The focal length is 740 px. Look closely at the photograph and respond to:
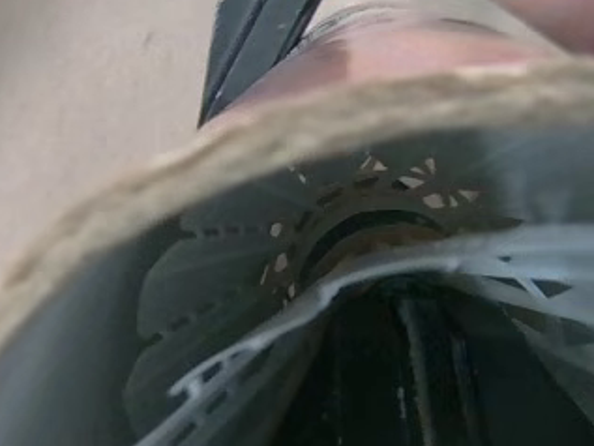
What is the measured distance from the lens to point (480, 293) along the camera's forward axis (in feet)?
0.295

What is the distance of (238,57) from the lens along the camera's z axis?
12.5cm

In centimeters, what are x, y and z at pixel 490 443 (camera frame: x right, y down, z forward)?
(1.6, 1.9, 6.1)

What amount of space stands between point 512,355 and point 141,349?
0.122 feet

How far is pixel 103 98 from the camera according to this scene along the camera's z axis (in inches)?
7.88

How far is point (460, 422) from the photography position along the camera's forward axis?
0.063 metres

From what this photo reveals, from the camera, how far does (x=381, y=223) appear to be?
10.7cm

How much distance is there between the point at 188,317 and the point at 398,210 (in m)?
0.037

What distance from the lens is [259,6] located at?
0.120 meters

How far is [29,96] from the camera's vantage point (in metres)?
0.197

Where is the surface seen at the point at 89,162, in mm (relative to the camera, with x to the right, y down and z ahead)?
(-54, -16, 198)

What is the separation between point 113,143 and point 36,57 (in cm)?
3.0

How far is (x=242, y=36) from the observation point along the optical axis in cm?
12.3

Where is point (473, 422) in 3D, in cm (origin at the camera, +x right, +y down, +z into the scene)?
(1.5, 1.7, 6.3)

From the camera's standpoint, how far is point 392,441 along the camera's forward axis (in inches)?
2.40
